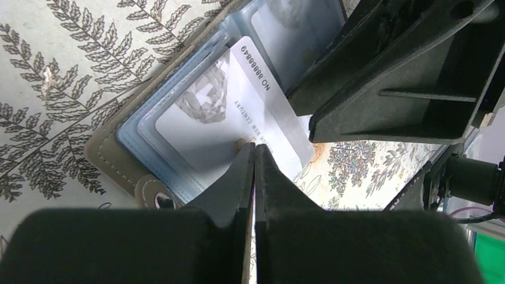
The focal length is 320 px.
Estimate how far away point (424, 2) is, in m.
0.167
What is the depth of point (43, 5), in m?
0.095
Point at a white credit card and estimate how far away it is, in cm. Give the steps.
Pixel: (233, 107)
Edge pixels: (191, 167), (284, 95)
Apparent span = √((284 - 191)² + (167 - 95)²) = 118 px
Real span ≈ 5.6 cm
Depth = focal length × real span / apparent span = 320 × 5.6 / 118 = 15.2 cm
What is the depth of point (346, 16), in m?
0.225
